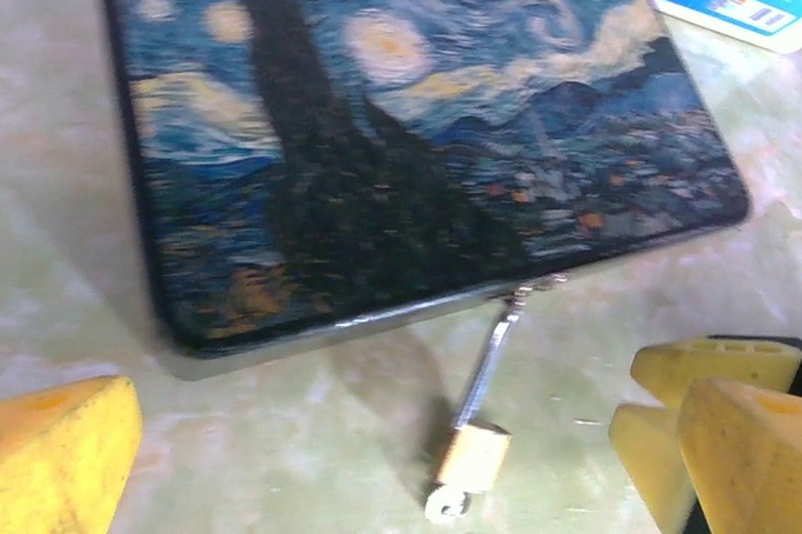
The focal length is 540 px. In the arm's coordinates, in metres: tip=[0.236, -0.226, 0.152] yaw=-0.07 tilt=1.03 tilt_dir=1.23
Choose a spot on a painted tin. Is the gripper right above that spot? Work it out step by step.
Painted tin: pixel (376, 79)
Going straight down, the gripper lands at: (263, 422)
Error right in the picture ≈ 0.008 m
Error up in the picture ≈ 0.103 m
Picture right, in the arm's axes = (cos(yaw), sin(yaw)) = (cos(-0.07), sin(-0.07)) = (0.998, -0.070)
Picture up, in the arm's axes = (-sin(yaw), cos(yaw)) = (0.070, 0.998)
Move = error right × picture right + error up × picture up = 0.008 × (0.998, -0.070) + 0.103 × (0.070, 0.998) = (0.015, 0.102) m
Goal = tip + move = (0.236, -0.226) + (0.015, 0.102) = (0.251, -0.124) m
Distance to move = √(0.015² + 0.102²) = 0.103 m
Lined up (within 0.02 m)? 0.103 ≥ 0.02, so no
